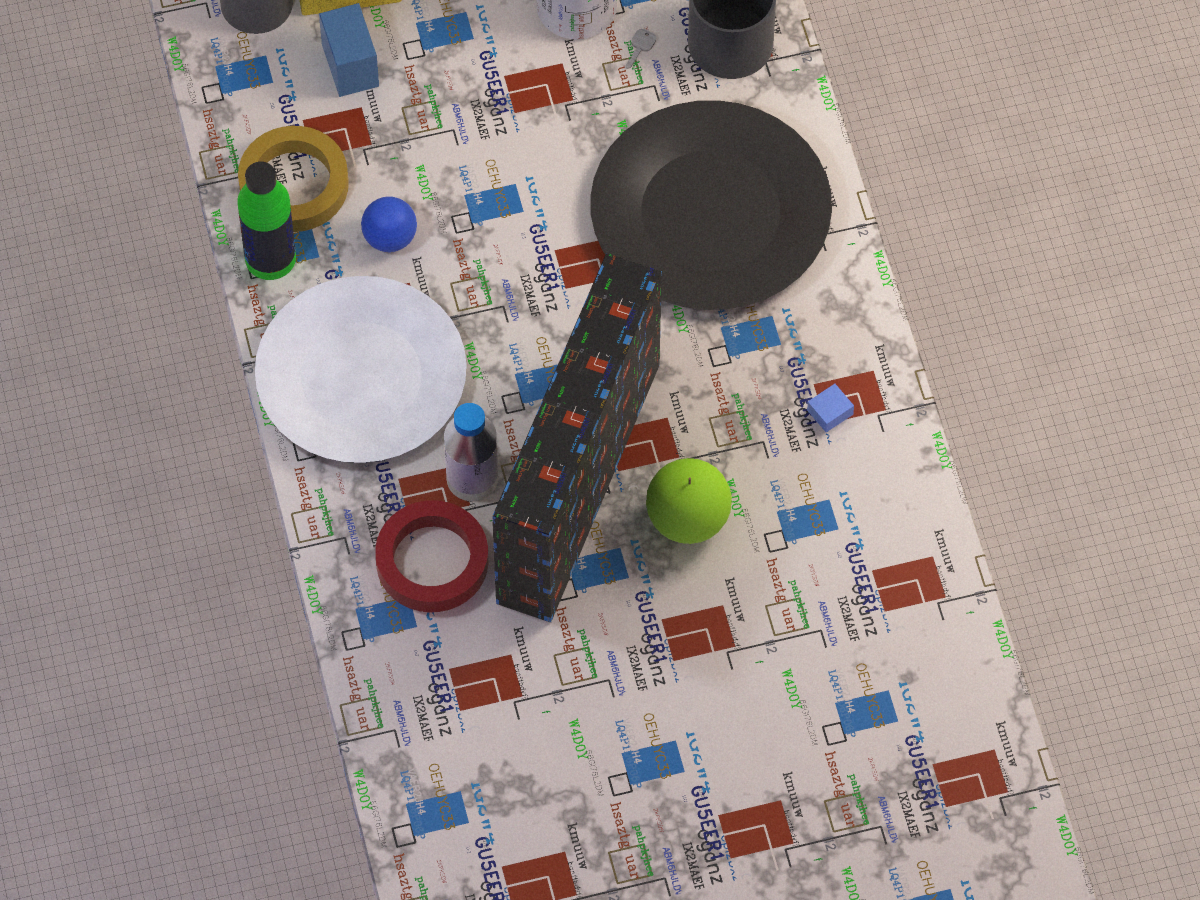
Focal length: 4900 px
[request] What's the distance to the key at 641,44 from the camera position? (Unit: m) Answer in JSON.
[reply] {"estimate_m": 5.05}
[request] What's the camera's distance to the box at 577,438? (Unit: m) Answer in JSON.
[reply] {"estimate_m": 4.63}
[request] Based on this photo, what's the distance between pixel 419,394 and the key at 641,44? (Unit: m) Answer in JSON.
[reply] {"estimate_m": 0.46}
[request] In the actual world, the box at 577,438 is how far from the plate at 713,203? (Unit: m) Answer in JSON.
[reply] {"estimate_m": 0.43}
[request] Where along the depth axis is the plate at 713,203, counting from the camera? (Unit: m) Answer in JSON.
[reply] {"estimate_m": 4.96}
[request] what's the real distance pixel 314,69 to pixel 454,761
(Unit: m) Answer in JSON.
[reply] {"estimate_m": 0.79}
